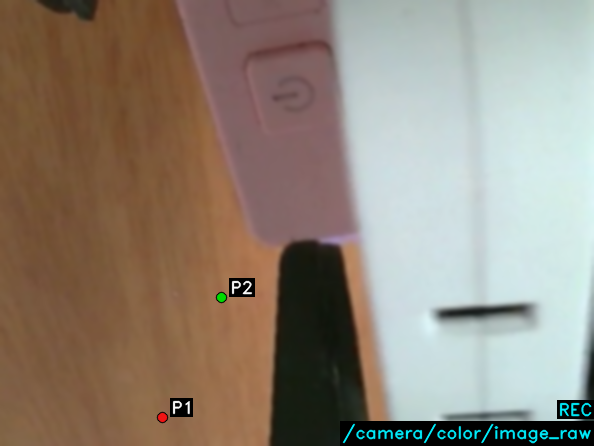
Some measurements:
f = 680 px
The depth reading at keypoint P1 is 11 inches.
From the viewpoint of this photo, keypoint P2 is 9 inches away.
